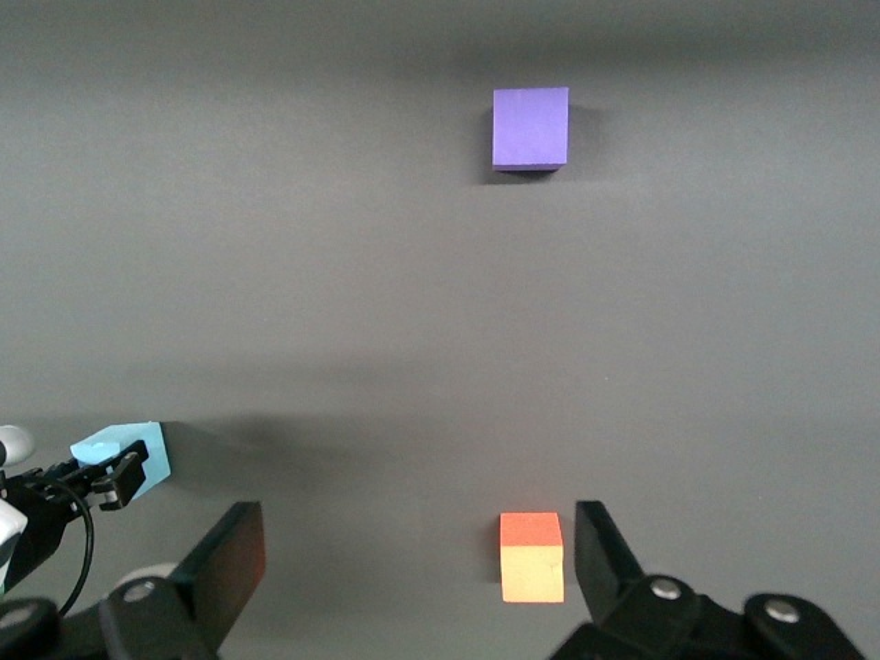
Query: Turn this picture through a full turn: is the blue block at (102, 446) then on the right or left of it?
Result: left
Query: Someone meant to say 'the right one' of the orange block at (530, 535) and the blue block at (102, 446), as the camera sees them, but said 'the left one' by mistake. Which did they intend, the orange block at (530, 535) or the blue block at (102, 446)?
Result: the orange block
